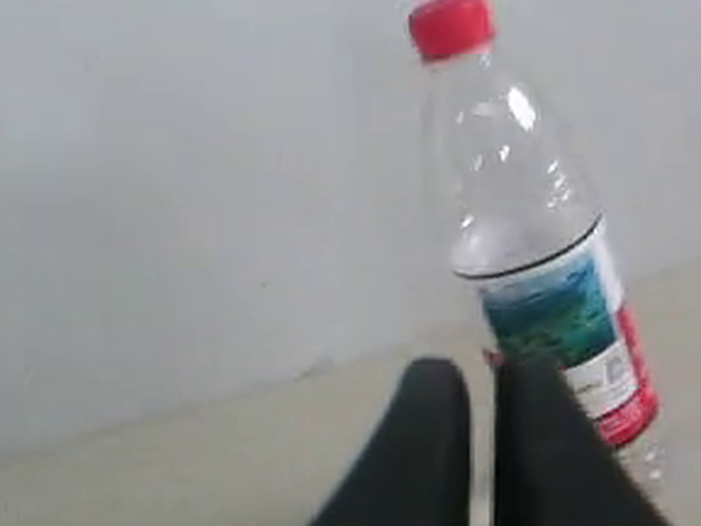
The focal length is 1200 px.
### From where this photo was taken, how far away is the surface at x=247, y=249?
Measured from the camera, the surface at x=247, y=249 is 0.728 metres away.

### So how far away from us is the surface at x=522, y=400 in this picture?
The surface at x=522, y=400 has a depth from the camera of 0.107 metres.

### What depth does the camera see the surface at x=429, y=15 at?
The surface at x=429, y=15 appears at a camera distance of 0.448 metres.

### For this image, determine the depth of the surface at x=6, y=196.
In camera coordinates, the surface at x=6, y=196 has a depth of 0.739 metres.

### Depth estimate for the surface at x=15, y=64, please.
The surface at x=15, y=64 appears at a camera distance of 0.700 metres.

### What's the distance to the surface at x=205, y=451 from the camera position?
The estimated depth of the surface at x=205, y=451 from the camera is 0.711 metres.

### What's the camera's distance to the surface at x=509, y=30?
The distance from the camera to the surface at x=509, y=30 is 0.639 metres.

